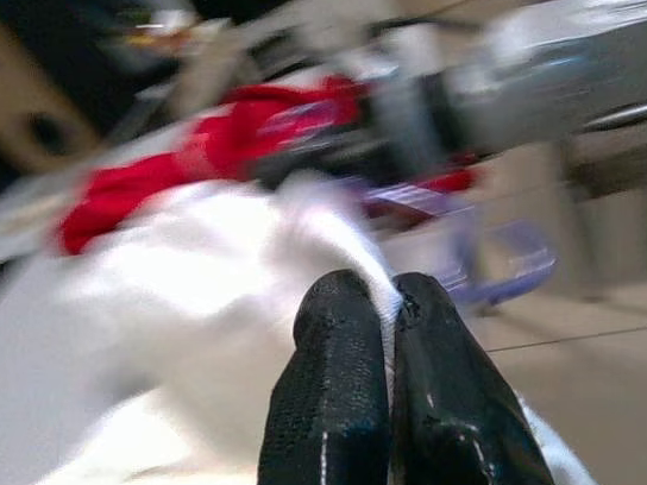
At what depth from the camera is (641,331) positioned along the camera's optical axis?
0.920 m

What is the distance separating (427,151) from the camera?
254 millimetres

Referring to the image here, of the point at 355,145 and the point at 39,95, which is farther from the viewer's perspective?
the point at 39,95

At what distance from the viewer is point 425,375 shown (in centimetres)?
6.2

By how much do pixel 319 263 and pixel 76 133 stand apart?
1047mm

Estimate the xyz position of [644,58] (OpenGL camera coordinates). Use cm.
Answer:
(14.5, 8.3, -21.7)

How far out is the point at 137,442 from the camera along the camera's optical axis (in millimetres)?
288

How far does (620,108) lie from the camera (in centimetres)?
23.3

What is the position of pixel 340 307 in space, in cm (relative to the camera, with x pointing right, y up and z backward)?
(0.3, -1.0, -7.6)

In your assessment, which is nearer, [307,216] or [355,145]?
[307,216]

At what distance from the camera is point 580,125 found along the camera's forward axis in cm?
24.1

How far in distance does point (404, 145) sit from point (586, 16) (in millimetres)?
99

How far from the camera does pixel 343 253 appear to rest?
9.5cm

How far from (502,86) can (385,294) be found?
0.187 meters

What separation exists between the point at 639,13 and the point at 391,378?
0.222 meters

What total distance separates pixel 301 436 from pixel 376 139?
0.703 ft

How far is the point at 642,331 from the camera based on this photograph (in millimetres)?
920

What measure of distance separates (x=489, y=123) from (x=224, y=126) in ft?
1.168

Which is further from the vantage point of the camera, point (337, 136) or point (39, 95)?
point (39, 95)

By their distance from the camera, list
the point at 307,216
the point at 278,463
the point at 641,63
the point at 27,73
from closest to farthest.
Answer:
the point at 278,463
the point at 307,216
the point at 641,63
the point at 27,73

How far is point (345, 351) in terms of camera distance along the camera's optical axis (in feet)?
0.219

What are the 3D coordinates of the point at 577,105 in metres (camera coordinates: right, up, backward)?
(0.123, 0.066, -0.233)

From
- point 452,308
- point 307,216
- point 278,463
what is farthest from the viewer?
point 307,216
